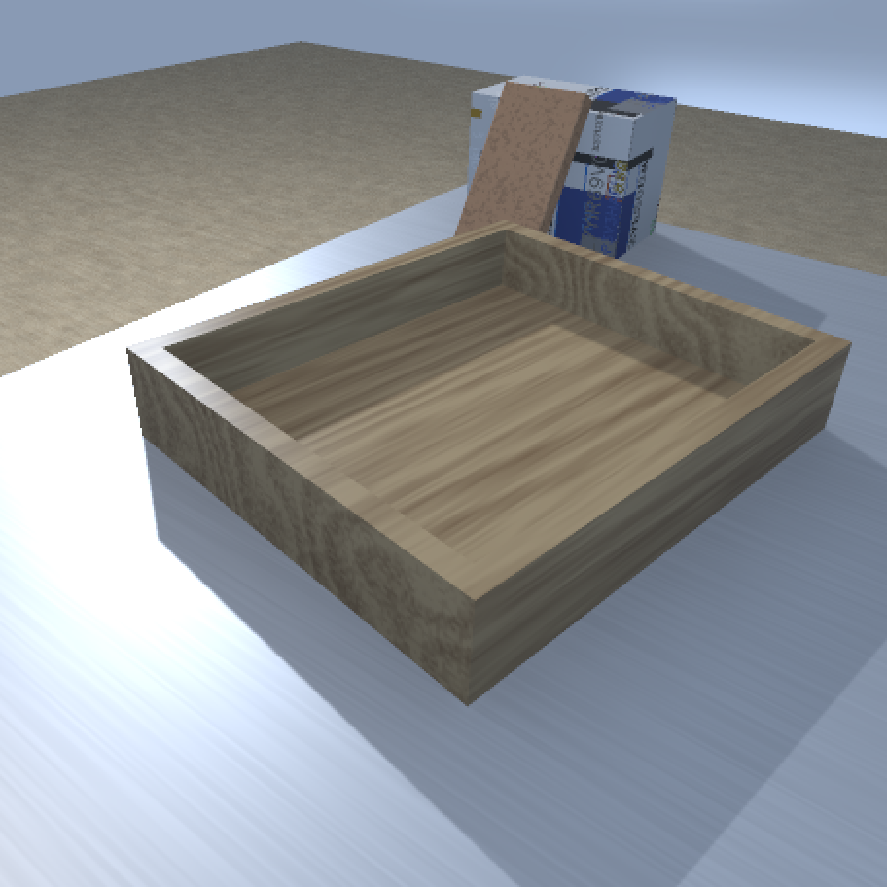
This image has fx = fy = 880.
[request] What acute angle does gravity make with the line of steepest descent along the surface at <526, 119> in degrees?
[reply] 32
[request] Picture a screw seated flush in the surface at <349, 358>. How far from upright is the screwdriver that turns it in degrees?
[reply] 1
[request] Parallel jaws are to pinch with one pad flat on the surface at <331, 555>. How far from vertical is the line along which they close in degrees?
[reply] 90
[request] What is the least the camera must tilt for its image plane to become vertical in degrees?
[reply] 34
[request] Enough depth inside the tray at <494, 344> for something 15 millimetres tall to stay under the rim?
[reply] yep
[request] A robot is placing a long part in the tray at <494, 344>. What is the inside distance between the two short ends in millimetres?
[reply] 162
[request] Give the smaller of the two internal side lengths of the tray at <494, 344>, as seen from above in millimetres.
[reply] 137
